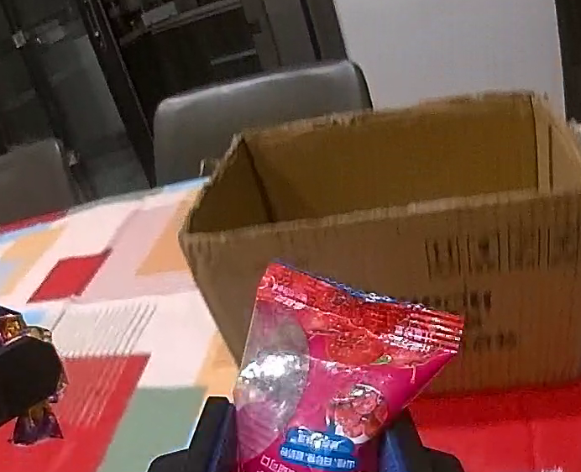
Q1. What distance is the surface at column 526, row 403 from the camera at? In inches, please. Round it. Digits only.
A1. 12

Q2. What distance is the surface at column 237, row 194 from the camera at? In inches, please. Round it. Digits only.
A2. 15

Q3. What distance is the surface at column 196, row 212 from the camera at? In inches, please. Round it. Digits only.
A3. 12

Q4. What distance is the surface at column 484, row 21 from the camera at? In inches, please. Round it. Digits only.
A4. 48

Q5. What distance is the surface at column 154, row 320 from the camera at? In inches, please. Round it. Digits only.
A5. 19

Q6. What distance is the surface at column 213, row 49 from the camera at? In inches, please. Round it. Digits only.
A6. 132

